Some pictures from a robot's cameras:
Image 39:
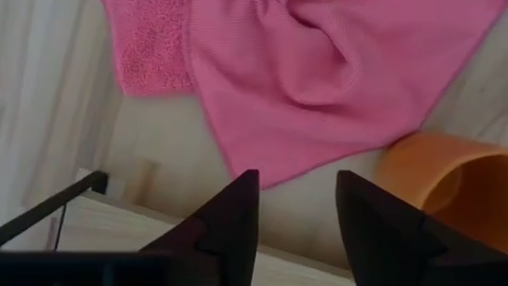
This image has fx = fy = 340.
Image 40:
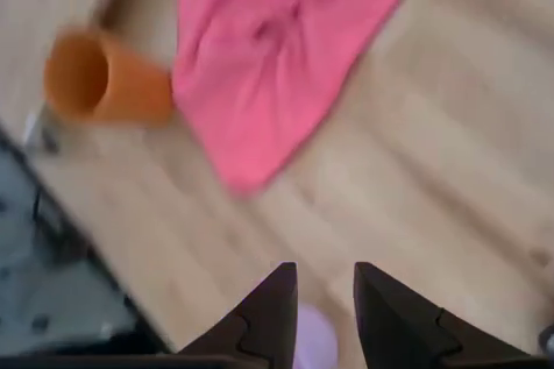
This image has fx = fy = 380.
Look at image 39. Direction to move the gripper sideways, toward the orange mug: right.
